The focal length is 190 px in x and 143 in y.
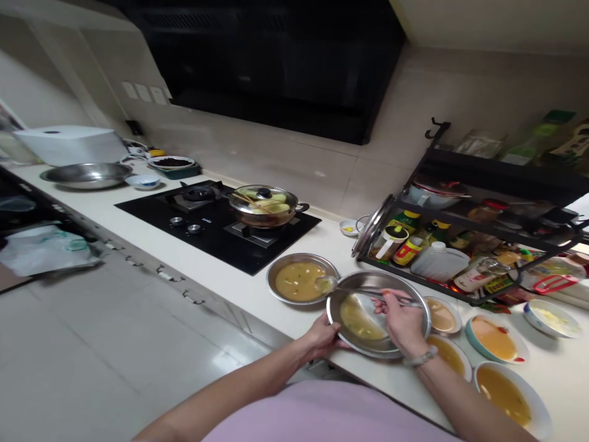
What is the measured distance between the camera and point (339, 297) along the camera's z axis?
1.721ft

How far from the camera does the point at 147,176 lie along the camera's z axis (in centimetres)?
110.6

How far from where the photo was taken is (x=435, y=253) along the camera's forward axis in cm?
52.2

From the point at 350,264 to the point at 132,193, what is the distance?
3.525ft

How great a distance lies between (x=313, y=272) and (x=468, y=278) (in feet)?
1.57

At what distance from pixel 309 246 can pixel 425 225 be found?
45.4 centimetres

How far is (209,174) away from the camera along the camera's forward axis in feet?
4.20

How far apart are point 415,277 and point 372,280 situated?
0.24m

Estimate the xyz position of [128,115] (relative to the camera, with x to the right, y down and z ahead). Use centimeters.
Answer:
(-91.7, -78.3, 124.0)

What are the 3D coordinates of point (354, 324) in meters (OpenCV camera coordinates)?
(0.163, 0.362, 0.476)

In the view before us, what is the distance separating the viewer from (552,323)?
442 millimetres

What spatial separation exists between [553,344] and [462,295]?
27.7 cm

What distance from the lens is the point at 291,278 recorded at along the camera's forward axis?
0.59 m

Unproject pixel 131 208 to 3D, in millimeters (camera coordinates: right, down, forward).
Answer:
(-698, -70, 960)

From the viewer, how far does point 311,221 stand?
88.7 cm

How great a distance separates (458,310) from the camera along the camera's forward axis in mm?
511

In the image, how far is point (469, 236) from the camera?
1.686 ft

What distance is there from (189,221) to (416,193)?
2.824 feet
